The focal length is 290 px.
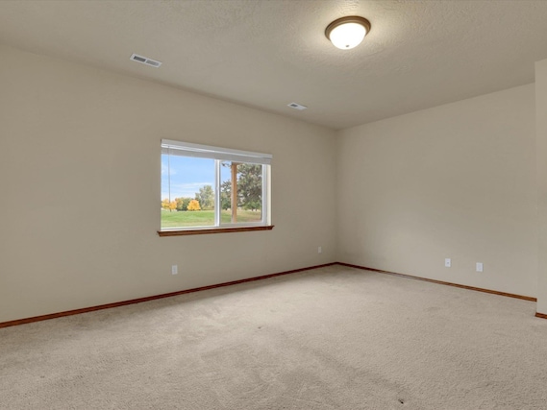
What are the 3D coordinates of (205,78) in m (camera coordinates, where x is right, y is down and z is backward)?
(-0.79, -1.47, -3.39)

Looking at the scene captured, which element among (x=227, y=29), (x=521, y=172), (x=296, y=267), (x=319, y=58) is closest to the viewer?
(x=227, y=29)

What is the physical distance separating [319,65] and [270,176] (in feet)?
6.58

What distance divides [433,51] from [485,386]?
9.01ft

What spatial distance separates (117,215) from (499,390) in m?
3.60

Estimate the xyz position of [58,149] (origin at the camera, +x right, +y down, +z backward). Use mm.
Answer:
(-2171, -563, -2925)

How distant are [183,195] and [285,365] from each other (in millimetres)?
2538

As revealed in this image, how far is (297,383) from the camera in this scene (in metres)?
1.87

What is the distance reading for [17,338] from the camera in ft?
8.02

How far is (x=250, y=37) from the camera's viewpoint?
2555mm

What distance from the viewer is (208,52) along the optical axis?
2.79 m

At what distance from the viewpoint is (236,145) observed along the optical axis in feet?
14.1

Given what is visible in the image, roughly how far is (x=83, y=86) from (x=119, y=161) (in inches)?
32.8

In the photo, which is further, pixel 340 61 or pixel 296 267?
pixel 296 267

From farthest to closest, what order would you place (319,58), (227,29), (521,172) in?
(521,172)
(319,58)
(227,29)

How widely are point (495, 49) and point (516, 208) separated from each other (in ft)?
6.56

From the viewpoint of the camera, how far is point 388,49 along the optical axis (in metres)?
2.75

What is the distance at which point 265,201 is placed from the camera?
4.78 meters

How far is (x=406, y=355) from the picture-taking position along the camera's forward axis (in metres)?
2.22

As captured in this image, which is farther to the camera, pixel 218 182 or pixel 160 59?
pixel 218 182

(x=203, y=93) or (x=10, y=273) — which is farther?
(x=203, y=93)

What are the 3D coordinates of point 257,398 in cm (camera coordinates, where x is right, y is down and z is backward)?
(-10, 114, -172)

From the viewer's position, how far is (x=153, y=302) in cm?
338
